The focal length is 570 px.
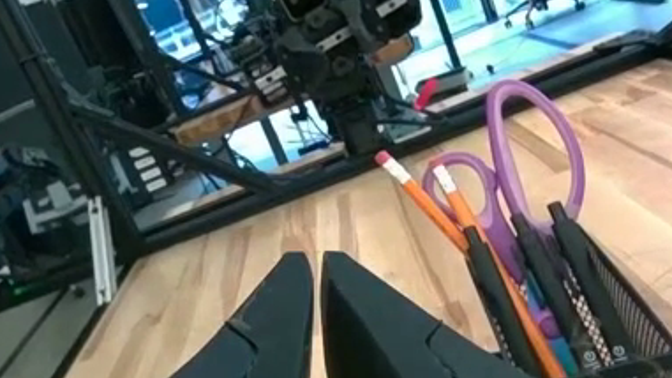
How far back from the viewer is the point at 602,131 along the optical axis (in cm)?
60.9

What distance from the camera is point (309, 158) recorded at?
0.841m

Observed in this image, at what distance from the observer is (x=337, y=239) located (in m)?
0.611

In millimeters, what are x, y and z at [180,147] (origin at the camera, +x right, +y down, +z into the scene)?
(-222, -59, 795)

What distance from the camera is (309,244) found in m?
0.626

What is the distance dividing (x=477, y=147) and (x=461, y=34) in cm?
405.2

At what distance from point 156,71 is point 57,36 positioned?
82.6cm

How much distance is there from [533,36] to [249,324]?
4.830 meters

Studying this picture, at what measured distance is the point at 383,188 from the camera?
0.690m

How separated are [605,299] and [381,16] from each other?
398mm

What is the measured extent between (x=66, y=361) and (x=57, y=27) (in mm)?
2776

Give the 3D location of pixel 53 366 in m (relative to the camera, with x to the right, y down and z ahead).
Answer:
(-0.320, 0.201, 0.615)

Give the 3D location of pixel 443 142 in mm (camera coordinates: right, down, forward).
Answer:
(135, -60, 754)

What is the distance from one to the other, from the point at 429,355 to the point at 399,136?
70.4cm

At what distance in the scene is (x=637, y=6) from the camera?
409.2cm

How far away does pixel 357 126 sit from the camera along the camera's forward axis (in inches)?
28.50

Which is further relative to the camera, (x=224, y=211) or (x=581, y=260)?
(x=224, y=211)

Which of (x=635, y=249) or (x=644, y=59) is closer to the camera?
(x=635, y=249)

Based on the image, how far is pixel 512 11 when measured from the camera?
14.763 feet

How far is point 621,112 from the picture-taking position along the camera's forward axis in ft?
2.083

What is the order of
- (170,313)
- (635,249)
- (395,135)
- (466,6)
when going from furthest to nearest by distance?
(466,6) > (395,135) > (170,313) > (635,249)

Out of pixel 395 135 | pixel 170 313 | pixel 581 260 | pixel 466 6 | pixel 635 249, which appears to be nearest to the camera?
pixel 581 260
